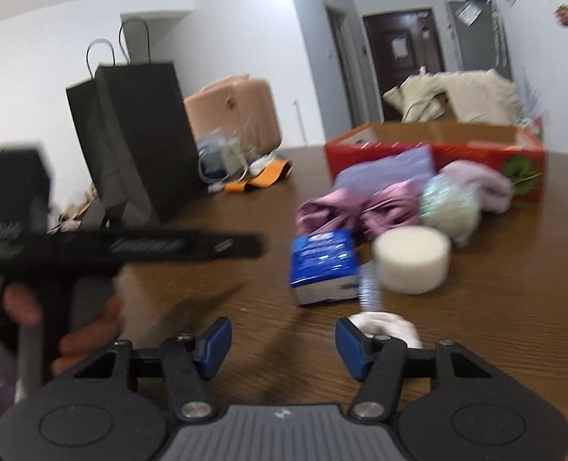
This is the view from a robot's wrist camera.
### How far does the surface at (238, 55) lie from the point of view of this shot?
114.2 in.

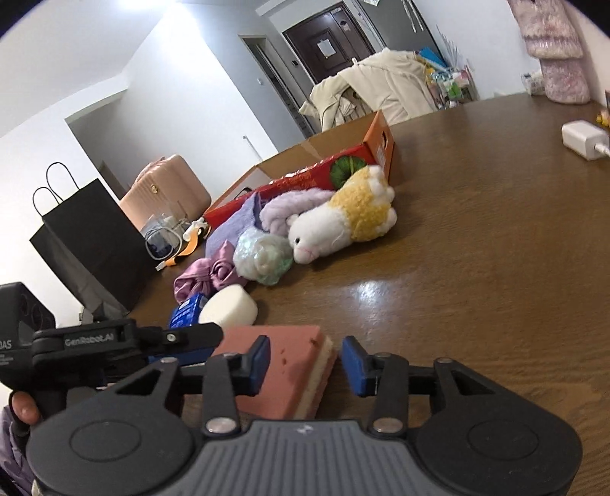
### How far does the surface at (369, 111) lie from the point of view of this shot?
41.0 in.

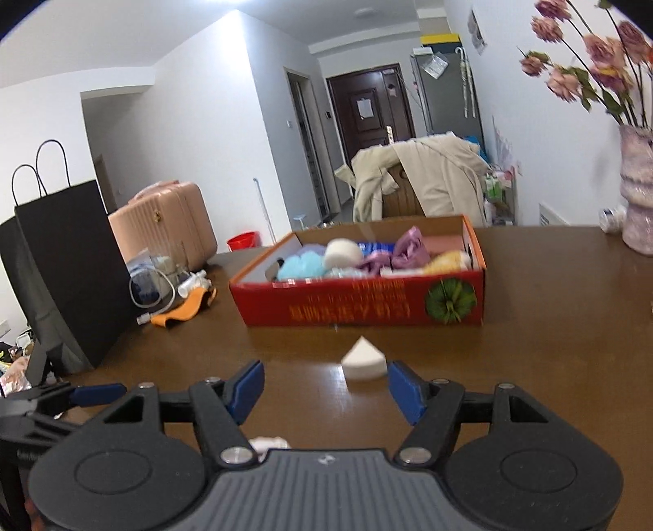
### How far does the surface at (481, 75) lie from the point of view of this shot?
67.5 in.

